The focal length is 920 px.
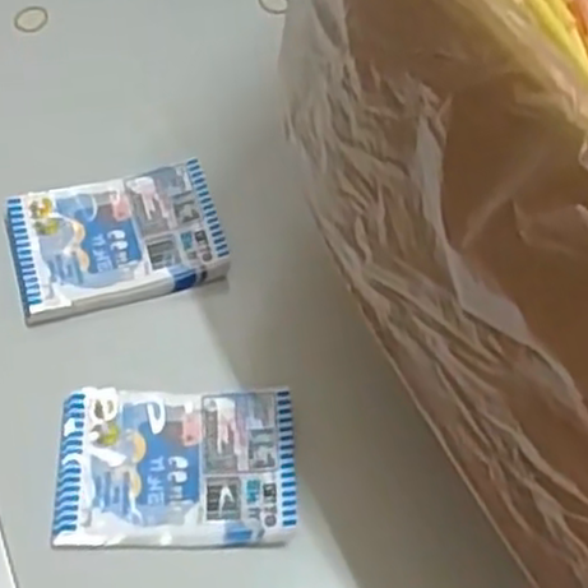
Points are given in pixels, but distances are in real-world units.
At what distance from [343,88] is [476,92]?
60mm

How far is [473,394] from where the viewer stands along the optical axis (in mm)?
306

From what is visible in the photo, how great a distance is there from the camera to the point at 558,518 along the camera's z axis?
287mm

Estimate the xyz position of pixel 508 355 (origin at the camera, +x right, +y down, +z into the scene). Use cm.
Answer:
(6.4, 1.8, 28.4)

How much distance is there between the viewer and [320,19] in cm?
32.3

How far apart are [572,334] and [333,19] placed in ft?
0.43

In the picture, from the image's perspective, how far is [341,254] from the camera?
35.3 cm

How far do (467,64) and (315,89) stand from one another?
0.275 feet

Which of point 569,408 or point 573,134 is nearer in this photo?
point 573,134

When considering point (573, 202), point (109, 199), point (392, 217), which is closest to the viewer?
point (573, 202)

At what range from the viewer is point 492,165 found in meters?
0.26

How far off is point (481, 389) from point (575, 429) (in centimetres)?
3.9

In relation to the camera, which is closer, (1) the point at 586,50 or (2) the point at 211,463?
(1) the point at 586,50

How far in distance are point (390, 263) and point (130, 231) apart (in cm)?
20.0

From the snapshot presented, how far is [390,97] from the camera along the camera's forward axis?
28.5 cm

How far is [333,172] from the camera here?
0.34 metres

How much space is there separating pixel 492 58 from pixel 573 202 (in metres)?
0.05

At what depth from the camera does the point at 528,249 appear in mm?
256

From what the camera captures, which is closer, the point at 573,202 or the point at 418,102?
the point at 573,202

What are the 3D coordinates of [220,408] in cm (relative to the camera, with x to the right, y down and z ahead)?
(-3.6, 5.5, 44.6)

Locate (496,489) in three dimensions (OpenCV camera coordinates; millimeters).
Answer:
(66, 63, 309)

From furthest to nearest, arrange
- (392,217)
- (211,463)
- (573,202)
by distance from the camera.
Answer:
(211,463), (392,217), (573,202)

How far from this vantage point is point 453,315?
0.985 ft
